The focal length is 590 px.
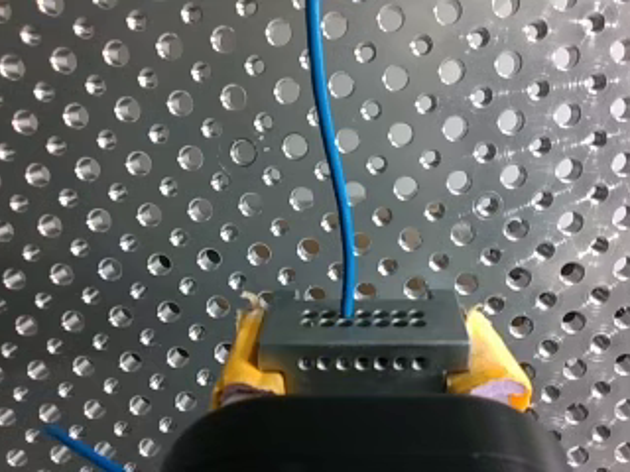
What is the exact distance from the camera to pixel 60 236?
241 millimetres

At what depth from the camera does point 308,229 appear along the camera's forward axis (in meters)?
0.23

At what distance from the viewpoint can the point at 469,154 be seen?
0.22m

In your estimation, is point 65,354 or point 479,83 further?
point 65,354

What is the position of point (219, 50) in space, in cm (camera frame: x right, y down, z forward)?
(-3.4, -6.7, 22.0)

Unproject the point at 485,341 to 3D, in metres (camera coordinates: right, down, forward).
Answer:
(0.034, 0.021, 0.116)

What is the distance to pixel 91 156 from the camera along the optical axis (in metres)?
0.23

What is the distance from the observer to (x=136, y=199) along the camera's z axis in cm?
23.5

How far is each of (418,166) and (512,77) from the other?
46mm

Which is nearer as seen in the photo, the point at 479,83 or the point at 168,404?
the point at 479,83

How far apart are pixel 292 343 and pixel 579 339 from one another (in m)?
0.16

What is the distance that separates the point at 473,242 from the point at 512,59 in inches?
2.68

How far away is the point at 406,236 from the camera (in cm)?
22.9

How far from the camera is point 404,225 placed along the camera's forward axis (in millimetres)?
227

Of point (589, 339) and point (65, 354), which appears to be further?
point (65, 354)

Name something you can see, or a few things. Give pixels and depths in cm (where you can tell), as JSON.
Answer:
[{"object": "thin blue cable", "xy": [333, 148]}, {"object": "perforated metal bench", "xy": [605, 197], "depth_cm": 21.7}, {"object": "dark grey rectangular connector", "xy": [363, 335], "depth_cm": 11.3}]

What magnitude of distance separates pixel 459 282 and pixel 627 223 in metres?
0.07

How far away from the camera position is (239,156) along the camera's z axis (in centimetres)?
22.8
